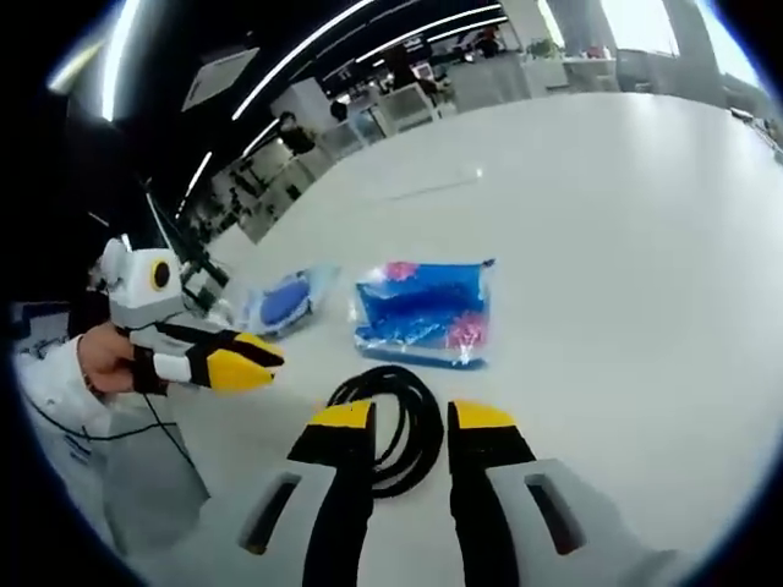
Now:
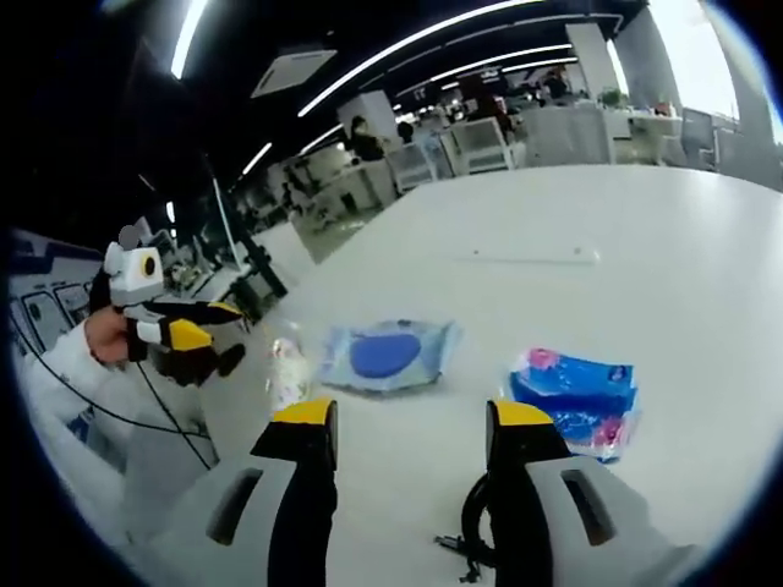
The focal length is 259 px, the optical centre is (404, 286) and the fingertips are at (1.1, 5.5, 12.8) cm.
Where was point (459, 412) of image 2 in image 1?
[334, 338]
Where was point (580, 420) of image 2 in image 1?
[431, 319]
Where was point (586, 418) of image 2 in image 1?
[440, 319]
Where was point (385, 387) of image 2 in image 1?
[280, 327]
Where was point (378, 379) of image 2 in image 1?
[277, 323]
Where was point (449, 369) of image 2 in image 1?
[327, 300]
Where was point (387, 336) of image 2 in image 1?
[285, 287]
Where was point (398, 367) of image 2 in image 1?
[290, 309]
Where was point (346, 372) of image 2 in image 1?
[257, 325]
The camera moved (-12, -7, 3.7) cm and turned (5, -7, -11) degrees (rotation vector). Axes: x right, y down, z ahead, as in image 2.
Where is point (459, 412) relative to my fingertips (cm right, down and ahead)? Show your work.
In image 1: (334, 338)
Lens distortion: too large to triangulate
Depth by eye ≈ 25.3 cm
Right of the camera ≈ 6.0 cm
Down from the camera ≈ 13.7 cm
Offset = (right, down, depth) - fingertips = (6.0, 13.7, 25.3) - (1.1, 5.5, 12.8) = (4.9, 8.2, 12.5) cm
Would the fingertips close on that exact spot? no
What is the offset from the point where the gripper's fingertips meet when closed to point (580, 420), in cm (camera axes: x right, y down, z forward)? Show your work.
In image 1: (431, 319)
Lens distortion: too large to triangulate
Depth by eye ≈ 17.3 cm
Right of the camera ≈ 16.2 cm
Down from the camera ≈ 12.3 cm
Offset = (right, down, depth) - fingertips = (16.2, 12.3, 17.3) - (1.1, 5.5, 12.8) = (15.1, 6.8, 4.5) cm
Would the fingertips close on that exact spot? no
